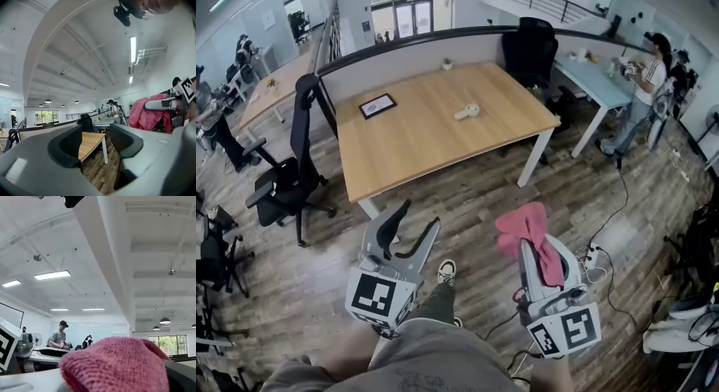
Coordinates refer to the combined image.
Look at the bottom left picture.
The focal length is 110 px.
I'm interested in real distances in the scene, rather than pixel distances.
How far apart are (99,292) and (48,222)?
12.671ft

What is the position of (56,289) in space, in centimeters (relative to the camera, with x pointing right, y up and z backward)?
(-214.3, 25.5, -585.5)

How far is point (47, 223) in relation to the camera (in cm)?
230.5

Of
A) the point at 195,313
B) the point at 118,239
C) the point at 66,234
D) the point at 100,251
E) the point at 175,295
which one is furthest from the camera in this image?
the point at 195,313

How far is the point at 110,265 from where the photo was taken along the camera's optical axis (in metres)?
1.36

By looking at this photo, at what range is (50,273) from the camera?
2941mm

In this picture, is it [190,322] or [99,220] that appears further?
[190,322]

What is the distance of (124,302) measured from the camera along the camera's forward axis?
8.138 ft

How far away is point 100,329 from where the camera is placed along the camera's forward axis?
6.26m

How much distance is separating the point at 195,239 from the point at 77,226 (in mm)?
2936

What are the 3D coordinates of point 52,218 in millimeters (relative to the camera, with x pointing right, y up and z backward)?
(-1056, 1582, -2164)

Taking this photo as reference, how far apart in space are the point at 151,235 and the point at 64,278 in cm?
371.2

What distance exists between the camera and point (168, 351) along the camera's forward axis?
5.51 metres

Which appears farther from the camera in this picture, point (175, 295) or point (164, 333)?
point (164, 333)

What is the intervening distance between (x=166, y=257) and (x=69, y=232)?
2.79m

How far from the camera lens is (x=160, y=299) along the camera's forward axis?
4964 millimetres

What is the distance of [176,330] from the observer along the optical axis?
5638mm

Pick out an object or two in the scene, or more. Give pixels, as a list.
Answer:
- cloth (121,390)
